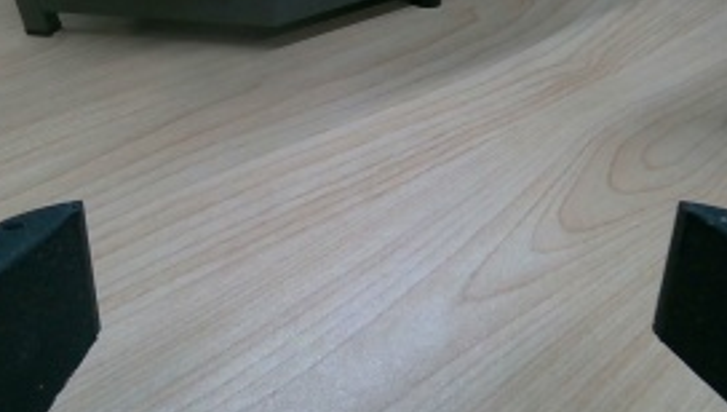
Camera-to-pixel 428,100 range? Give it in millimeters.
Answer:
around 144 mm
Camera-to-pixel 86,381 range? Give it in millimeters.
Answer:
around 81 mm
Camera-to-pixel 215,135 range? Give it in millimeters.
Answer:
around 128 mm
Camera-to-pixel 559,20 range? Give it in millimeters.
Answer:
around 183 mm
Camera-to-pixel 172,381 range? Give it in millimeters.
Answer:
around 82 mm
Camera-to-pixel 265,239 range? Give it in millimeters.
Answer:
around 104 mm
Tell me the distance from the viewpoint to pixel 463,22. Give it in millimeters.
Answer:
around 179 mm
